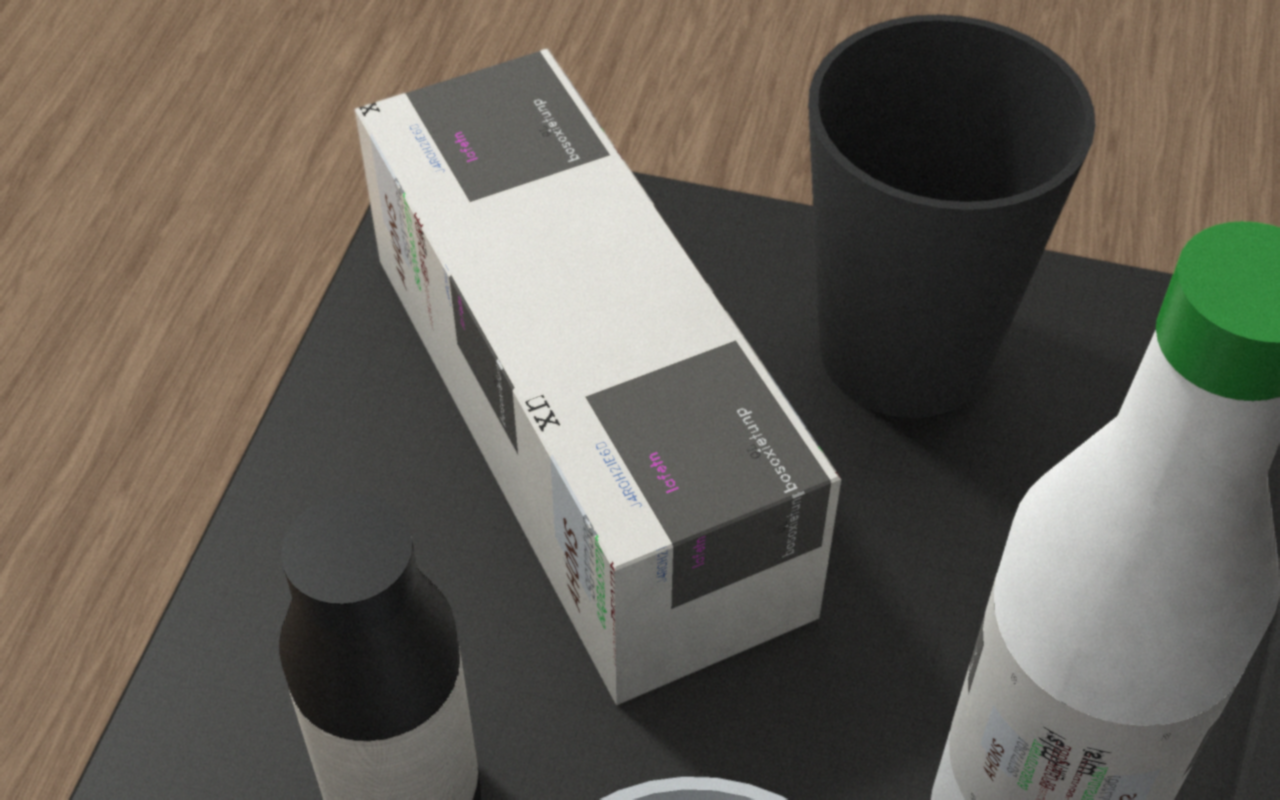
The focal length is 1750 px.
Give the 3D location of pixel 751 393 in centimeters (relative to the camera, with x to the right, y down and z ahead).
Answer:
(3.2, -0.2, 50.4)

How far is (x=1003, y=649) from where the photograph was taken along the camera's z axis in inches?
16.15

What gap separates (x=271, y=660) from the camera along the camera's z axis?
53.6 cm

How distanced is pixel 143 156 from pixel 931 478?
1220 millimetres

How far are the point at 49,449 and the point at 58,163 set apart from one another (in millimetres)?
336

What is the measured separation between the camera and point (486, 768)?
0.514 meters

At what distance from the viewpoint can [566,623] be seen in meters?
0.544

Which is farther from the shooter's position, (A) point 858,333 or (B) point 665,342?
(A) point 858,333

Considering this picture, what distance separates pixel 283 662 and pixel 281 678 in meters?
0.107

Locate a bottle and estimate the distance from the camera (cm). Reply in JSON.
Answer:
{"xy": [1139, 559], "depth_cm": 36.4}

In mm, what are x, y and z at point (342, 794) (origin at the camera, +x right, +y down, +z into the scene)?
(-78, 104, 461)

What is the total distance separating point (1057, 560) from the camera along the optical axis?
14.94 inches

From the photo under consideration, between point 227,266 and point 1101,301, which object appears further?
point 227,266

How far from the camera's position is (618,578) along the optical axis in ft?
1.546

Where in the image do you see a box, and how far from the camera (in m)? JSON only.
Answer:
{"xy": [598, 374], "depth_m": 0.508}

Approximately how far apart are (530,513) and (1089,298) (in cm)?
22.4

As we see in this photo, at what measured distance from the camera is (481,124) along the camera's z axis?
573 mm

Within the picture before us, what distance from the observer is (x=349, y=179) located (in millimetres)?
1616

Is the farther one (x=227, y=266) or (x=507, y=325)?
(x=227, y=266)
